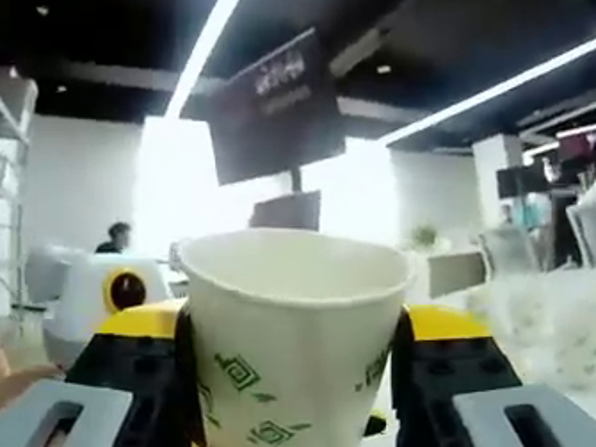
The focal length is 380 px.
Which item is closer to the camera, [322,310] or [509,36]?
[322,310]

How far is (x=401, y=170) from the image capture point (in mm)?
6048

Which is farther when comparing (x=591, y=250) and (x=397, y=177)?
(x=397, y=177)

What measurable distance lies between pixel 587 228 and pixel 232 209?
4356 millimetres

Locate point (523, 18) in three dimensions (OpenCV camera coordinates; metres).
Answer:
(2.233, -1.823, 2.759)

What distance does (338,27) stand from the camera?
3152 mm

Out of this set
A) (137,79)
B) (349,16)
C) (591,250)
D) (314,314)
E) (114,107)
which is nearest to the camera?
(314,314)

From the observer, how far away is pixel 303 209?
3.775 feet

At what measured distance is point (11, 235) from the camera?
2.90m

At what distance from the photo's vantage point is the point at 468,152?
6292mm

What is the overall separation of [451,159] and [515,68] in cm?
257.8

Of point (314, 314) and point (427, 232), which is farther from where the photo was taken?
point (427, 232)

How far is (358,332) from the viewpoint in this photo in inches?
3.60

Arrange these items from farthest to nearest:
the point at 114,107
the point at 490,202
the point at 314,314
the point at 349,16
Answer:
the point at 490,202
the point at 114,107
the point at 349,16
the point at 314,314

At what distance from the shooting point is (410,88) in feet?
14.41

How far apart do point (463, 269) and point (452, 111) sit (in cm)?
212.9

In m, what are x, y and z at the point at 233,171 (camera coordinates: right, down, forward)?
(-0.231, -0.184, 1.338)

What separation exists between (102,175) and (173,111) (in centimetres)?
140.0

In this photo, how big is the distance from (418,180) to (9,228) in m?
5.84

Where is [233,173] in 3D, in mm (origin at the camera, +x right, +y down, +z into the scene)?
(-231, -177, 1340)

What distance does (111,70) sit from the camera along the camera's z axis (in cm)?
354.8

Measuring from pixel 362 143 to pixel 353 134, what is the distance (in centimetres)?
23.0

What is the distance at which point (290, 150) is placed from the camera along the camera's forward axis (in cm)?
110.9
